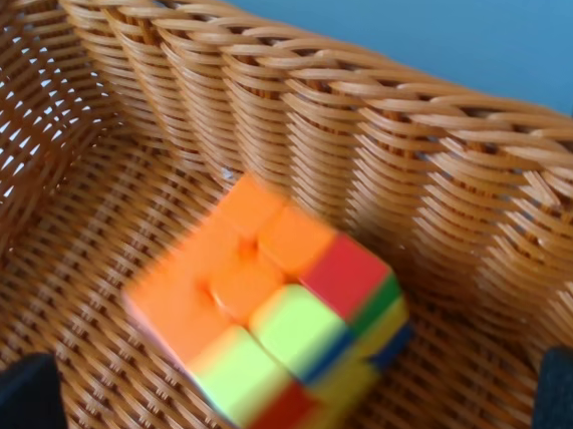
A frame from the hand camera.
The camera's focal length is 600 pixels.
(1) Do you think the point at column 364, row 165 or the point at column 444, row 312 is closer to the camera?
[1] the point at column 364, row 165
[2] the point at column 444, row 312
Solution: [1]
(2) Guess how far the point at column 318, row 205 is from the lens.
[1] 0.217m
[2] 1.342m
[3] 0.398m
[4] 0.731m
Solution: [1]
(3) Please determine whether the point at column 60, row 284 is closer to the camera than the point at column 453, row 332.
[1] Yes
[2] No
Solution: [2]
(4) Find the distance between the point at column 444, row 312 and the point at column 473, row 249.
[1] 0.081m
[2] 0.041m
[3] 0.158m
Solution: [2]
